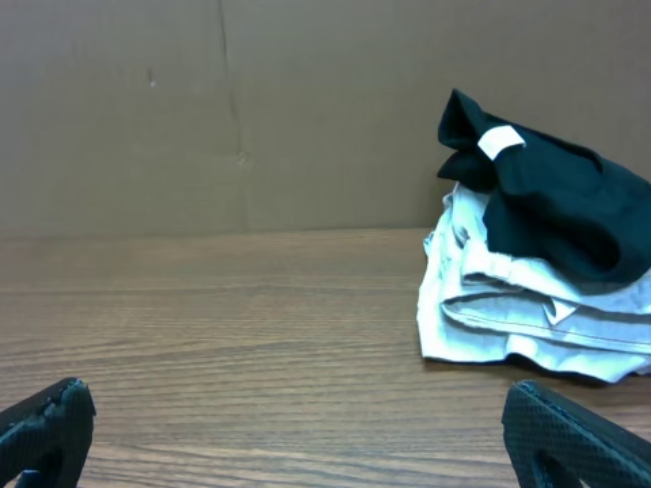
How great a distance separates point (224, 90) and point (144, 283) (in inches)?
10.20

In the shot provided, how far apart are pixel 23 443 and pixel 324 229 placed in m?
0.570

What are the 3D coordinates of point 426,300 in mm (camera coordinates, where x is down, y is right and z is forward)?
(51, 91, 406)

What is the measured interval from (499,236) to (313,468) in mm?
222

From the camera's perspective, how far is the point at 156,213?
0.630 m

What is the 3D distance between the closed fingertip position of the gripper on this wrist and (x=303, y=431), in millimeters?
242

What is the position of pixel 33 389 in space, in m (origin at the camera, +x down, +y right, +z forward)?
(0.125, -0.251, 0.359)

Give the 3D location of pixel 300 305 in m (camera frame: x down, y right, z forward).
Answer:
(0.065, -0.027, 0.461)

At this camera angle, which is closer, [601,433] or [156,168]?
[601,433]

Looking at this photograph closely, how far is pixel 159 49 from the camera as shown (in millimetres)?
517

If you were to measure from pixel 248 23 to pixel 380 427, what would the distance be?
1.471 feet

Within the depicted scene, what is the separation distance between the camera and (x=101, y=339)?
41.9cm

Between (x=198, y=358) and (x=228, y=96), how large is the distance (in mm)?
328

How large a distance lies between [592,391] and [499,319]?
8.6 cm

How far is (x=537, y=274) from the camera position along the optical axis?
33.5cm

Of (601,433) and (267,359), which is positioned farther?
(267,359)

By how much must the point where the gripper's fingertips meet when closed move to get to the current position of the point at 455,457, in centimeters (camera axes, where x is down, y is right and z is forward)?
(10.6, 9.1, 19.9)

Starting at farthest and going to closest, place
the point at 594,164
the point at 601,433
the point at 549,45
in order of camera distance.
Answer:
the point at 549,45
the point at 594,164
the point at 601,433

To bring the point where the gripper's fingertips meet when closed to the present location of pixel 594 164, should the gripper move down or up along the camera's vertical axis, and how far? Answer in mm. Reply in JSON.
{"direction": "up", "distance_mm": 101}

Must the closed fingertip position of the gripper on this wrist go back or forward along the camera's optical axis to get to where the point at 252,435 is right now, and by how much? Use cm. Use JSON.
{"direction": "forward", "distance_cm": 21.8}

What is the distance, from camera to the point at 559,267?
33.6 centimetres

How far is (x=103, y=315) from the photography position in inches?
18.06

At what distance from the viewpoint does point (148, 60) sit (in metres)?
0.523

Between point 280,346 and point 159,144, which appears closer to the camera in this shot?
point 280,346

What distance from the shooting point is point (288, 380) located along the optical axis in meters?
0.363

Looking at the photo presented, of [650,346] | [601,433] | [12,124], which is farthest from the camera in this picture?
[12,124]

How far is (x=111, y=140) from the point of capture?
0.576 metres
